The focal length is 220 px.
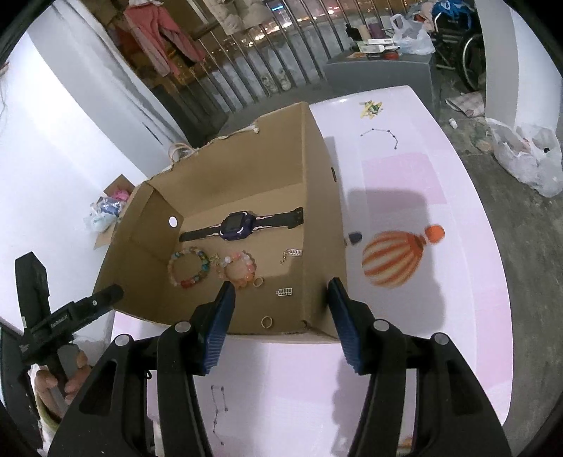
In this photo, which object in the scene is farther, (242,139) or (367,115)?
(367,115)

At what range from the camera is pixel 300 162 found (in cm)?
26.2

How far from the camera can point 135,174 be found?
1114 mm

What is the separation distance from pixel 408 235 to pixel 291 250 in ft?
0.420

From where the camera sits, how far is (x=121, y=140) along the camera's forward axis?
948mm

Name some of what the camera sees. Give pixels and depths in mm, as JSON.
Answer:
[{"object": "watch", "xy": [236, 221], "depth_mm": 282}]

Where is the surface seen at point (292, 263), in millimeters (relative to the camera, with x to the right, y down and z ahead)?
(16, 32, 232)

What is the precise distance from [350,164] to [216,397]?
0.337m

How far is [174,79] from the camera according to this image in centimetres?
169.1

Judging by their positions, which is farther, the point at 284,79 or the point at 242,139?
the point at 284,79

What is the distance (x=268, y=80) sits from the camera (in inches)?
70.44

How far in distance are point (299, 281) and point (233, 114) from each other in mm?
2357

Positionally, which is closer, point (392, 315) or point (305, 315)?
point (305, 315)

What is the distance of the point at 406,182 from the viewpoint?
222mm

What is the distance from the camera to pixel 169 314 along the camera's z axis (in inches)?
10.75

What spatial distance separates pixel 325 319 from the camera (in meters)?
0.113

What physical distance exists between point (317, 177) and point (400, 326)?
14.4cm

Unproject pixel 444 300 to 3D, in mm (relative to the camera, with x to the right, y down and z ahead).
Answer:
(147, 59, 143)
